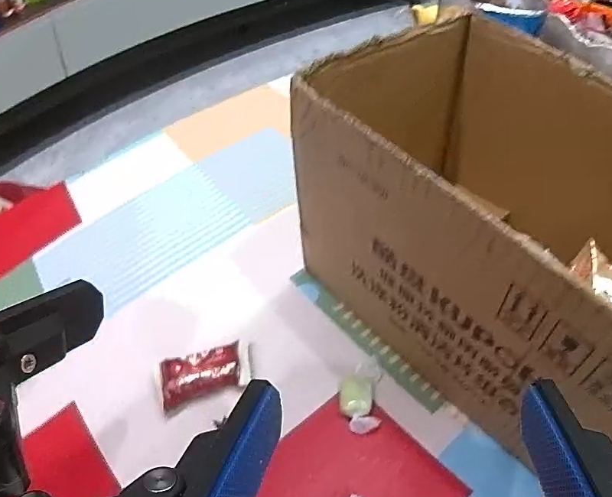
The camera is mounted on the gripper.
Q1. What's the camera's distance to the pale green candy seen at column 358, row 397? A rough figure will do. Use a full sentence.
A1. The pale green candy seen at column 358, row 397 is at a depth of 0.26 meters.

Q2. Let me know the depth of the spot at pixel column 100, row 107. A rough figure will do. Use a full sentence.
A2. The distance from the camera to the spot at pixel column 100, row 107 is 1.29 meters.

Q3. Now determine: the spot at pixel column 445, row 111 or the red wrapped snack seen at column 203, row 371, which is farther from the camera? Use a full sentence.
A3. Comparing how far the spot at pixel column 445, row 111 and the red wrapped snack seen at column 203, row 371 are from the camera, the farther is the spot at pixel column 445, row 111.

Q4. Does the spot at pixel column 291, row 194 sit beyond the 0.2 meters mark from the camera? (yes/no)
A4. Yes.

